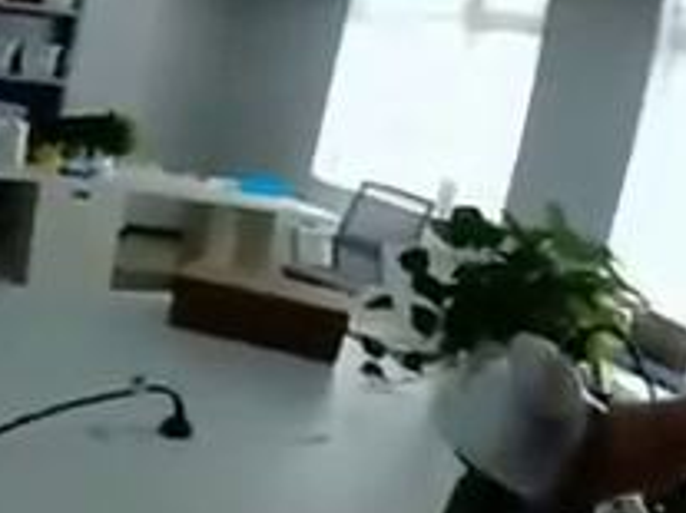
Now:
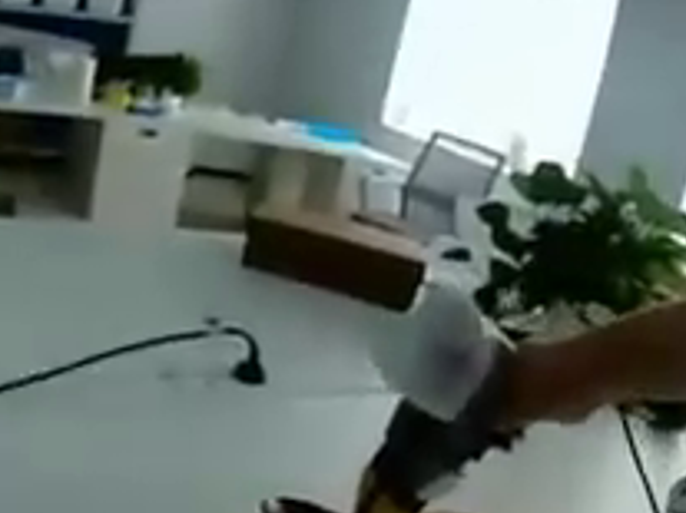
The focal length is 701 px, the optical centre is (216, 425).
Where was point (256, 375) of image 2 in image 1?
[183, 430]
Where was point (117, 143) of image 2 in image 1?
[51, 206]
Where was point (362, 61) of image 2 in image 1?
[292, 114]
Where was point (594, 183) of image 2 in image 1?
[512, 223]
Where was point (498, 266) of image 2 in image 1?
[420, 311]
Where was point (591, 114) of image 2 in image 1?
[517, 155]
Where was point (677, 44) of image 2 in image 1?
[600, 80]
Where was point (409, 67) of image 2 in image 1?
[337, 119]
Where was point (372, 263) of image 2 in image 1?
[298, 316]
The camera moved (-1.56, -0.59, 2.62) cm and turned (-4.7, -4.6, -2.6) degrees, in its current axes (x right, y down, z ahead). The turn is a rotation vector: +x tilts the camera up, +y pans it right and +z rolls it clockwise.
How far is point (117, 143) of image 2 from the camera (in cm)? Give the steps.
In image 1: (51, 206)
Lens distortion: too large to triangulate
Depth by eye ≈ 295.8 cm
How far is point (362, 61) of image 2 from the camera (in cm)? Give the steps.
In image 1: (292, 114)
Lens distortion: too large to triangulate
Depth by eye ≈ 456.4 cm
